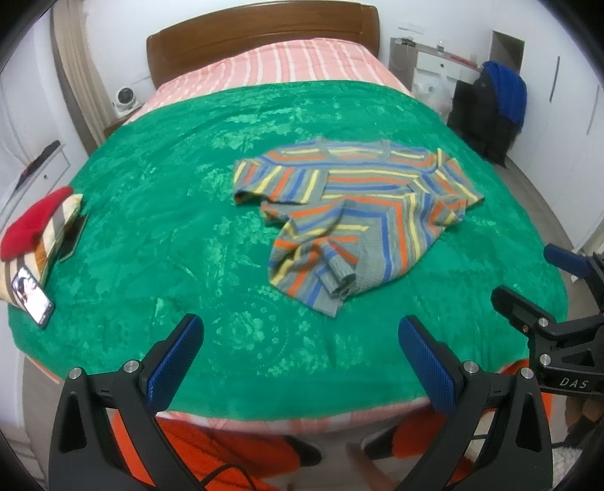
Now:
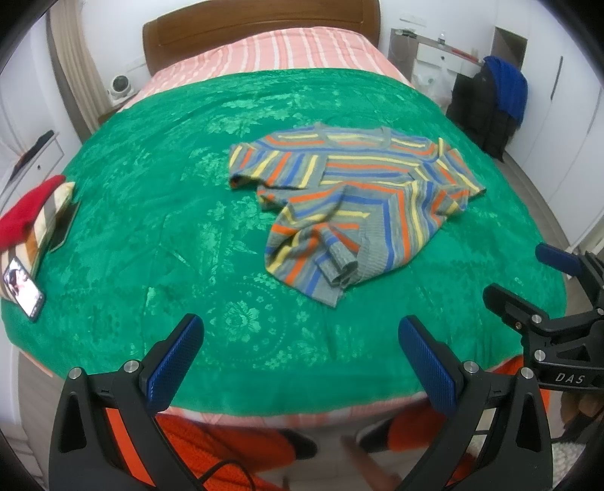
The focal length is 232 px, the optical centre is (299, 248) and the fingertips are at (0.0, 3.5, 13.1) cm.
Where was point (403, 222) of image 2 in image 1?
[401, 234]
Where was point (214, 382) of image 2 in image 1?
[220, 389]
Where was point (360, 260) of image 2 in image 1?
[358, 272]
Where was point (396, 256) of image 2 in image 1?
[393, 267]
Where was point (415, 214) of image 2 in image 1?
[413, 226]
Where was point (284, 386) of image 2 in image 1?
[287, 393]
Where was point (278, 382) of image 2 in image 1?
[281, 389]
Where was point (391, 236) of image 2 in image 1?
[389, 248]
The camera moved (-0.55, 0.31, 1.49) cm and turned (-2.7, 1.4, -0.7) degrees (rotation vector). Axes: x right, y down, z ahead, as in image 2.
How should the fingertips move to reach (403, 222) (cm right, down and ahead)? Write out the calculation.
Same point in image 1: (401, 234)
Lens distortion: small
With the camera's turn undone = (401, 234) rotated by (2.7, -1.4, 0.7) degrees = (395, 224)
Disparity in x = 395 - 403 = -8 px, too small to triangulate
Estimated depth ~ 29.4 cm
Right of the camera ~ 14.4 cm
Down from the camera ~ -3.6 cm
From the fingertips = (right, down, depth) - fingertips = (14.4, -3.6, 29.4) - (0.0, 3.5, 13.1) = (14.4, -7.1, 16.3) cm
Between the fingers? no
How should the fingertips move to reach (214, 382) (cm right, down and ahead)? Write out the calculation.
Same point in image 1: (220, 389)
Lens distortion: too large to triangulate
Estimated depth ~ 21.4 cm
Right of the camera ~ -9.5 cm
Down from the camera ~ 15.0 cm
From the fingertips = (right, down, depth) - fingertips = (-9.5, 15.0, 21.4) - (0.0, 3.5, 13.1) = (-9.5, 11.5, 8.3) cm
Between the fingers? no
